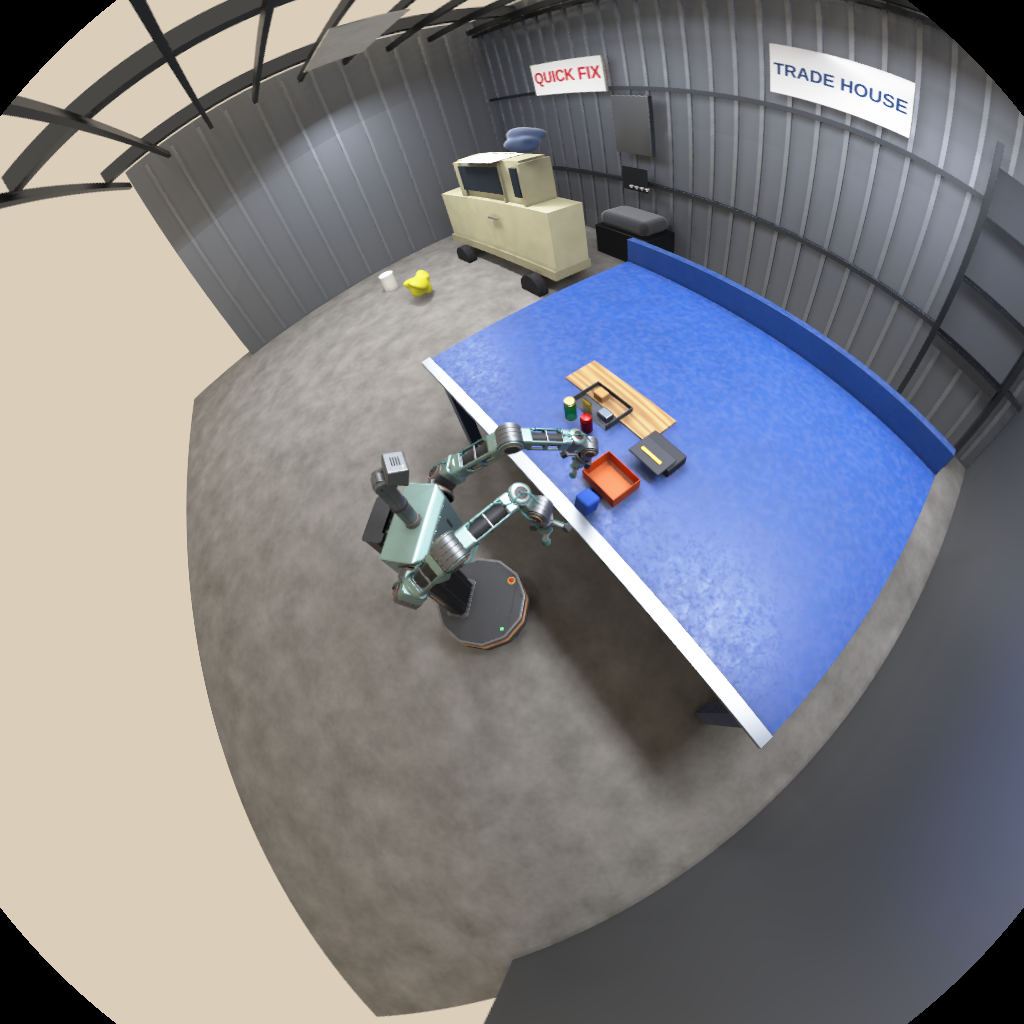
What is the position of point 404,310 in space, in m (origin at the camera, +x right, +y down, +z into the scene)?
(-1.481, -2.777, 4.746)

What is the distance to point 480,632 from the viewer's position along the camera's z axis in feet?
7.328

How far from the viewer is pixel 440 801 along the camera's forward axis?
6.475 ft

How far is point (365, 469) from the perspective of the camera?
340.3 centimetres

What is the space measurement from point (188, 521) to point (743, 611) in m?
5.592

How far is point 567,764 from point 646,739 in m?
0.494

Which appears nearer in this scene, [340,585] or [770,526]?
[770,526]

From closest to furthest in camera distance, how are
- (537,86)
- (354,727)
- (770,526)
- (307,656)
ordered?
(770,526) → (354,727) → (307,656) → (537,86)

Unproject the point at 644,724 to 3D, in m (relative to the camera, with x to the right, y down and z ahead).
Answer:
(0.792, 1.270, 2.001)

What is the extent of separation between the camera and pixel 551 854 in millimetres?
1696

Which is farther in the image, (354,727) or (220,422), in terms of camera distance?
(220,422)

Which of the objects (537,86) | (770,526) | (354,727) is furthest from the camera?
(537,86)

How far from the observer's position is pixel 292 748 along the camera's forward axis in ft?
7.446

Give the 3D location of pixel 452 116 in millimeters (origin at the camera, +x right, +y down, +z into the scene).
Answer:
(-1008, -6697, 4109)

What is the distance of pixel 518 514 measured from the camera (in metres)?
2.859

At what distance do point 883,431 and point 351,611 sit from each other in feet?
12.793

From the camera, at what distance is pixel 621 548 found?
5.372 feet

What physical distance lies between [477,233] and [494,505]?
5.363m

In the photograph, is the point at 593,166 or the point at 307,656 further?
the point at 593,166

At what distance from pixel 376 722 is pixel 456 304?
15.382ft

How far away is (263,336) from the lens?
536.7 cm

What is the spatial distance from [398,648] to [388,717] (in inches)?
19.66

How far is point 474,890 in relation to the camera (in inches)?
63.91
